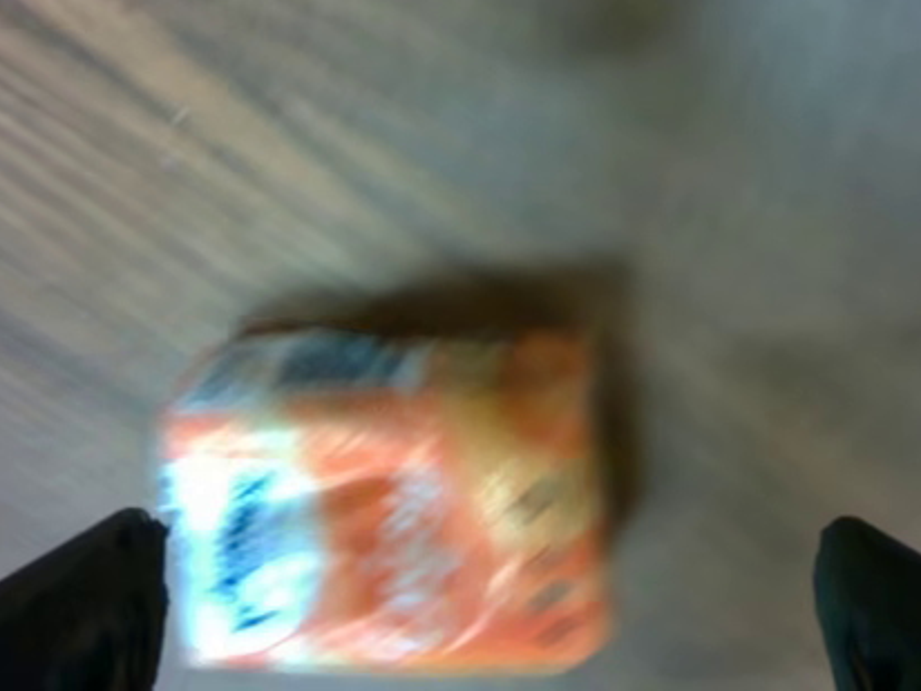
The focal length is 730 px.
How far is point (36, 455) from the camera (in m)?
0.160
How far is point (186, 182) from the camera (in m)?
0.135
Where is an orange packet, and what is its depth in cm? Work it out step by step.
Location: (387, 499)
Opposite edges: (168, 500), (600, 500)
Span in pixels = 600 − 168 = 432 px
True span ≈ 7.3 cm
Distance from the camera = focal length × true span ÷ span in pixels = 730 × 7.3 ÷ 432 = 12.3 cm
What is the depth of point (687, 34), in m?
0.114
